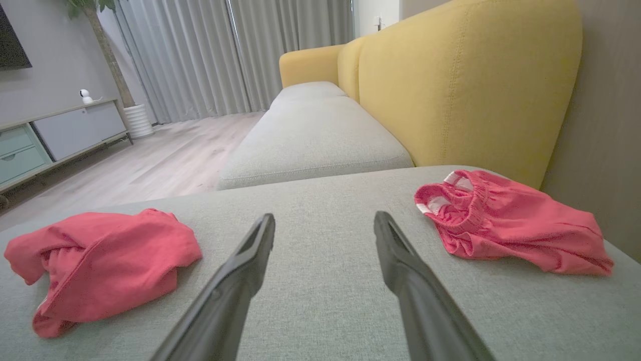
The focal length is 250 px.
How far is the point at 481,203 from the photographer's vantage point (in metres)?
0.269

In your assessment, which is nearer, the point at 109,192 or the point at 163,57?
the point at 109,192

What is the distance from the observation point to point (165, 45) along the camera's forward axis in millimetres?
3171

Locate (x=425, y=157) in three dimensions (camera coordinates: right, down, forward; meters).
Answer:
(0.271, -0.114, 0.639)

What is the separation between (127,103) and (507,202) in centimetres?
378.5

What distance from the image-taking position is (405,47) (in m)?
0.703

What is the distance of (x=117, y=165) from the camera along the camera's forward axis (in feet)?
6.793

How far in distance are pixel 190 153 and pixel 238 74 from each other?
1868 mm

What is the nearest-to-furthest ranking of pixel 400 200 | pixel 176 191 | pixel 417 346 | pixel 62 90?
pixel 417 346 → pixel 400 200 → pixel 176 191 → pixel 62 90

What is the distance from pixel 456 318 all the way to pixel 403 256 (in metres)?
0.025

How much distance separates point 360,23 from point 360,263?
3092 millimetres

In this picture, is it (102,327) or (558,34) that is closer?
(102,327)

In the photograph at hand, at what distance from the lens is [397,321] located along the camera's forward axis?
21.1cm

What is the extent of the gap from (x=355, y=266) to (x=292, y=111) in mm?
1012

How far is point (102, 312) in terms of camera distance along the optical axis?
22.5 cm

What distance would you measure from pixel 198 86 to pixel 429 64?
12.269 ft

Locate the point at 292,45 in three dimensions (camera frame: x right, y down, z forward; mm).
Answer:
(-379, -2067, 3240)

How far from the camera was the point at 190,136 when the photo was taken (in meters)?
2.711

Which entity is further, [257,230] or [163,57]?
[163,57]

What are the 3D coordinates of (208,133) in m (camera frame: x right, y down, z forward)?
(-1.243, -0.744, 2.689)

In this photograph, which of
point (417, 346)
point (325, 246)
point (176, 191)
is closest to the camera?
point (417, 346)

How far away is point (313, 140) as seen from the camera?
28.66 inches

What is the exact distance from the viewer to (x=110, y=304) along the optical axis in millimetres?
227
